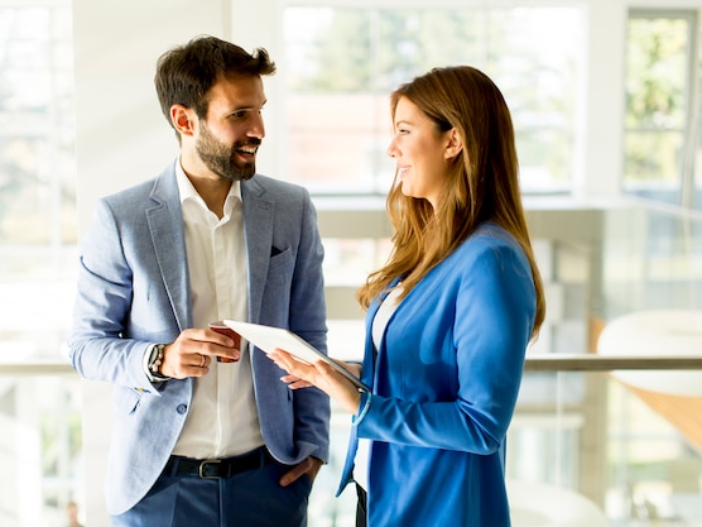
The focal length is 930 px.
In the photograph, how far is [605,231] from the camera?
482 inches

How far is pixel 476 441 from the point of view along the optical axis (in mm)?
1531

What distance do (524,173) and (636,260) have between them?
2901mm

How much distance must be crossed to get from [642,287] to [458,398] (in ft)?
32.0

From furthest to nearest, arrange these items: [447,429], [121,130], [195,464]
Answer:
[121,130] → [195,464] → [447,429]

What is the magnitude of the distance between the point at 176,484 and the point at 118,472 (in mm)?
131

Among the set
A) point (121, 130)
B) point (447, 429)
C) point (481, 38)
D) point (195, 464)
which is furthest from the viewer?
point (481, 38)

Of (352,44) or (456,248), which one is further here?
(352,44)

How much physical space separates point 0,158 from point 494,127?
40.8 ft

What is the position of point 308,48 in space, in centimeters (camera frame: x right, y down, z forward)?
(-61, -310, 1344)

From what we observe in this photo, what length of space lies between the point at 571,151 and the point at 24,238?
25.9ft

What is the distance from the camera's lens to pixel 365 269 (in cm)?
1199

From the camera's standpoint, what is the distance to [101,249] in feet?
6.06

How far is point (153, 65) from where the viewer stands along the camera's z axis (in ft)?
8.48

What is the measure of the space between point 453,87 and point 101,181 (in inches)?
52.4

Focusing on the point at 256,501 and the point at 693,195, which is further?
the point at 693,195

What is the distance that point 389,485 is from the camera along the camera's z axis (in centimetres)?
169

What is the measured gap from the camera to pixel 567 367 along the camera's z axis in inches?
95.1

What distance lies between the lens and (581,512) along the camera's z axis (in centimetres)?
266

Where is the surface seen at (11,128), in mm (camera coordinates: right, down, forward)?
(-4718, -1880, 12887)

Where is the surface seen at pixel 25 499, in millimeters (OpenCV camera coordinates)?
(-883, 641, 2516)

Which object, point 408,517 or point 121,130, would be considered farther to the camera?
point 121,130

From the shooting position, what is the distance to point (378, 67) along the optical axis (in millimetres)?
13138
